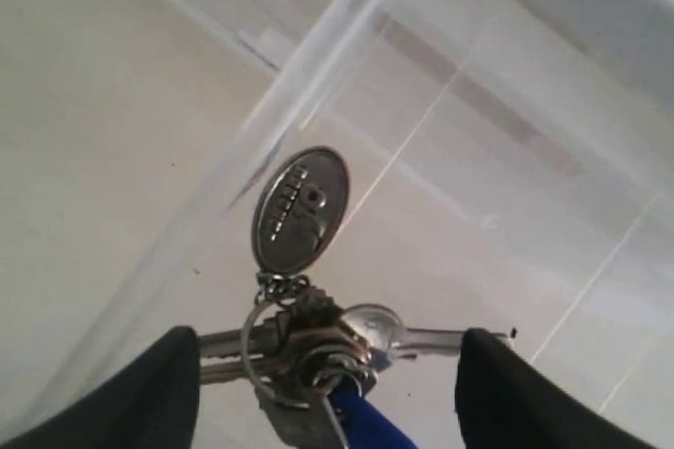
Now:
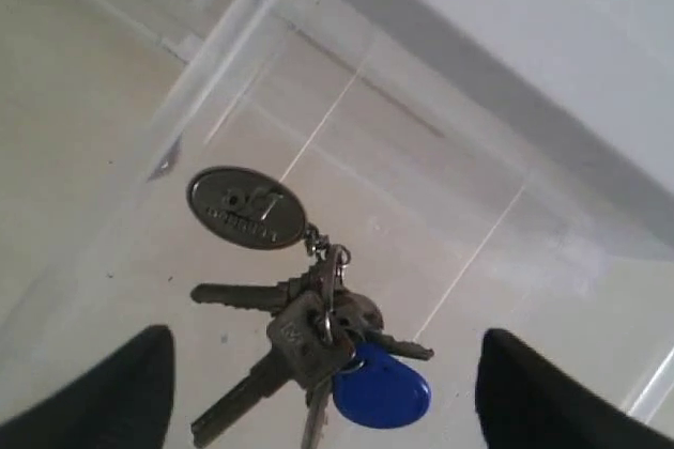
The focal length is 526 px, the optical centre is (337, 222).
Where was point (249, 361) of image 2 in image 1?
hidden
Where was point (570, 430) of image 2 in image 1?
on the gripper
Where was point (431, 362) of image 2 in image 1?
hidden
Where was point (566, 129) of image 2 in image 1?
out of view
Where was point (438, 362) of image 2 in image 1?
hidden
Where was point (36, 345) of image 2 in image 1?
[90, 349]
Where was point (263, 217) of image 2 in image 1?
moved
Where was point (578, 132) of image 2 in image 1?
out of view
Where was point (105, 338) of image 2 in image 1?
hidden
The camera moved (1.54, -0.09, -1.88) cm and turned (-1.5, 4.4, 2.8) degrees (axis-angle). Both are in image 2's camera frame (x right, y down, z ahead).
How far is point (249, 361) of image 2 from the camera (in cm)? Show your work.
Match in image 1: hidden, so can't triangulate
Depth by eye ≈ 31.3 cm
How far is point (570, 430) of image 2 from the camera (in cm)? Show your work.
Match in image 1: it moves with the camera, so can't triangulate
Depth by eye ≈ 8.0 cm
